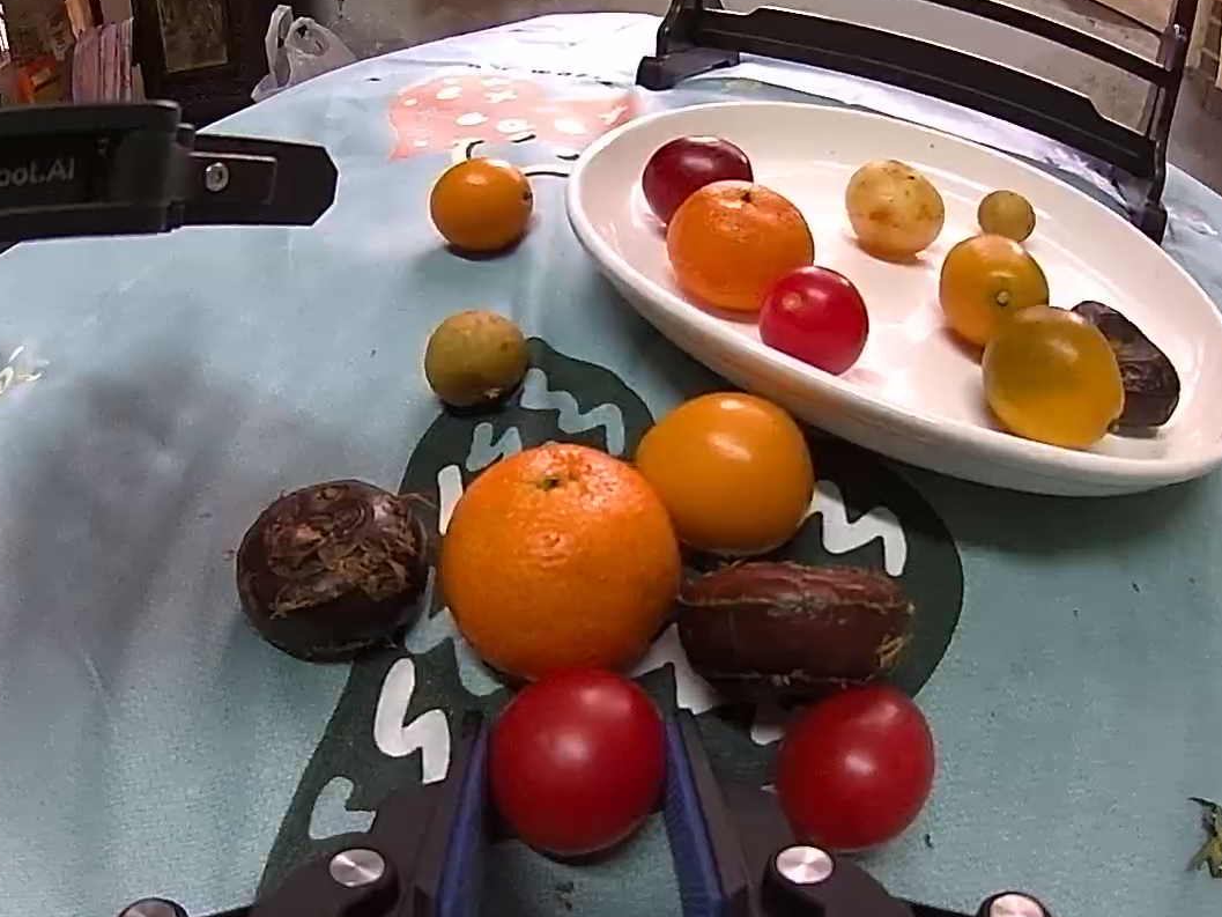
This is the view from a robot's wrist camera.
i wonder if the small yellow-green fruit near <474, 356> is wider than 2 inches Answer: No.
Estimate the real-world distance between the small yellow-green fruit near <474, 356> and the dark round fruit near <333, 570>. Reply in plain English. Answer: Around 3.0 inches.
Order the red tomato near <578, 761> and the small yellow-green fruit near <474, 356> by distance to the camera: which is closest? Reply in plain English. Answer: Closer: the red tomato
Tell me which of the brown oblong fruit near <798, 628> and the yellow-orange fruit near <726, 472> is more distant from the lens. Reply in plain English. Answer: The farther one is the yellow-orange fruit.
camera to the dark round fruit near <333, 570> distance pls
Reply in plain English. Answer: The dark round fruit near <333, 570> sits about 5.3 inches away.
